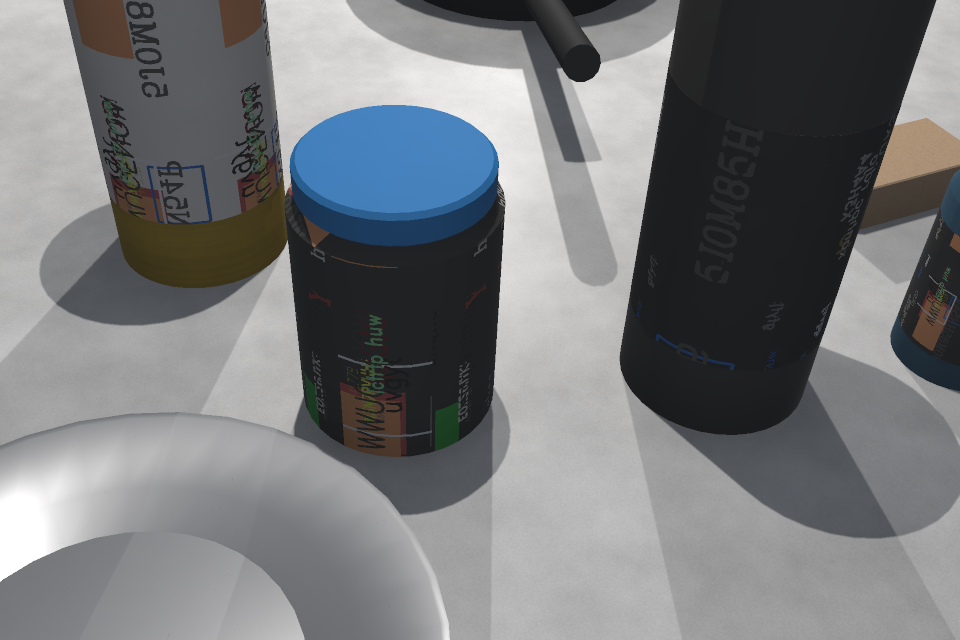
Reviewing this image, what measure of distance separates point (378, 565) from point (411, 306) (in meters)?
0.098

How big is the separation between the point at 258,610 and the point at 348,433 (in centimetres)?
8.5

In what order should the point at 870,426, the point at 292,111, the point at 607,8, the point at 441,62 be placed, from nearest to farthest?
the point at 870,426 < the point at 292,111 < the point at 441,62 < the point at 607,8

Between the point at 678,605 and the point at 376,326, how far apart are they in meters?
0.158

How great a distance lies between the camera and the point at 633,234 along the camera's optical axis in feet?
1.923

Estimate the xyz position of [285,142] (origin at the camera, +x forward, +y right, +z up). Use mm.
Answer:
(644, -119, 108)

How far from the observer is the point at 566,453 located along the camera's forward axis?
463mm

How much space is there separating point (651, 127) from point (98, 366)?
1.210 ft

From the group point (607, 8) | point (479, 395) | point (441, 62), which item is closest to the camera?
point (479, 395)

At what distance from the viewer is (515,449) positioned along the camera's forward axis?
46.3cm

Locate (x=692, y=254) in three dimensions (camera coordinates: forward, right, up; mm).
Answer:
(422, 85, 26)

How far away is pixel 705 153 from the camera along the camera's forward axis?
1.291ft

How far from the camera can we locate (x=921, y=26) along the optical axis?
361 mm

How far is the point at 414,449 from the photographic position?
0.448 meters

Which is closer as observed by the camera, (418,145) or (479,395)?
(418,145)

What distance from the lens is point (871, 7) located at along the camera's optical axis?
0.342 m

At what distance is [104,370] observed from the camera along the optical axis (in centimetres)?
49.1

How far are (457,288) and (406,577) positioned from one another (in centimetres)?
10.9

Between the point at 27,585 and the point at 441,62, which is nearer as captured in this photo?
the point at 27,585

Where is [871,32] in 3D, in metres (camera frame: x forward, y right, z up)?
(0.348, 0.129, 0.095)

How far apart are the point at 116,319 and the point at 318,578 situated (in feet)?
0.633

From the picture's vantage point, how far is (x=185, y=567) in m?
0.406

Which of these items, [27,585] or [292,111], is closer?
[27,585]
